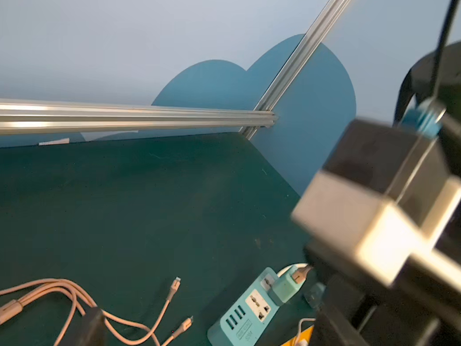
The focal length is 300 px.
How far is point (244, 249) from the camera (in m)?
0.518
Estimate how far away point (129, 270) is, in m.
0.377
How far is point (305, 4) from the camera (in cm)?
67.4
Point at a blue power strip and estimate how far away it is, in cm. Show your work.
Pixel: (235, 332)
Edges: (234, 303), (263, 330)
Span in pixels = sqrt((263 - 234)^2 + (330 - 303)^2) = 40 px
True span ≈ 4.9 cm
Distance = focal length * true span / span in pixels = 300 * 4.9 / 40 = 36.8 cm
